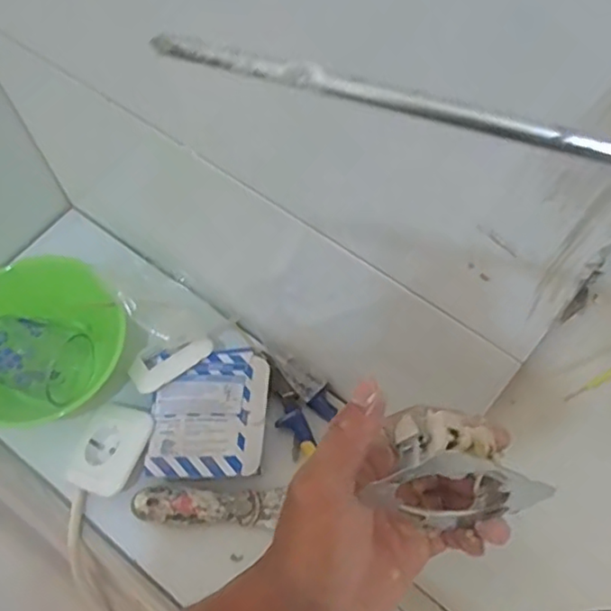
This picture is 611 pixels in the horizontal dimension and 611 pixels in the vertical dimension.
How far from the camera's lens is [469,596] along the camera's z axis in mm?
1350

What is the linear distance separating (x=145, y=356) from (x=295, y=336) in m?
0.156

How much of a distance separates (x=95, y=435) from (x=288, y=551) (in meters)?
0.374

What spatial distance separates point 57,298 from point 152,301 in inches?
3.64

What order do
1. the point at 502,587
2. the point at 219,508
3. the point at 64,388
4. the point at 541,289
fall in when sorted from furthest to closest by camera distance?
the point at 502,587 > the point at 64,388 > the point at 219,508 > the point at 541,289

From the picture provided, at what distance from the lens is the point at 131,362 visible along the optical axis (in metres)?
0.637

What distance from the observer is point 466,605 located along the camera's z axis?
134.4cm

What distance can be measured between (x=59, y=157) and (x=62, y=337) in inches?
10.63

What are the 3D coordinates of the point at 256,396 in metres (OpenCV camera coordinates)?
(-0.046, 0.085, 0.587)

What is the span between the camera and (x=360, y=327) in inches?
24.22

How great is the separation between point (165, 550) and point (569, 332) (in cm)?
40.4

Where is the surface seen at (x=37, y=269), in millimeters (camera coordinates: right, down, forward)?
(-257, -34, 603)

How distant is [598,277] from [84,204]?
68.9 centimetres

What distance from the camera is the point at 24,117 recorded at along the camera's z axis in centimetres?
70.3

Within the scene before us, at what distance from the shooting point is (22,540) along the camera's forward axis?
726 millimetres

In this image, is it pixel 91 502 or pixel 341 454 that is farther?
pixel 91 502

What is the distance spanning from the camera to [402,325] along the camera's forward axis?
608mm

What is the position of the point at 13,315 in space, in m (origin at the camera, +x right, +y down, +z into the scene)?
(-0.282, 0.010, 0.608)

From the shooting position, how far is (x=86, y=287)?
0.626 meters

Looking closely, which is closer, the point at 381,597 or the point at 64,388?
the point at 381,597

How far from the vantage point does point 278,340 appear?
24.79 inches

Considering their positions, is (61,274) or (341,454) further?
(61,274)

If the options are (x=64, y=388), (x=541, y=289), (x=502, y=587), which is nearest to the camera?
(x=541, y=289)
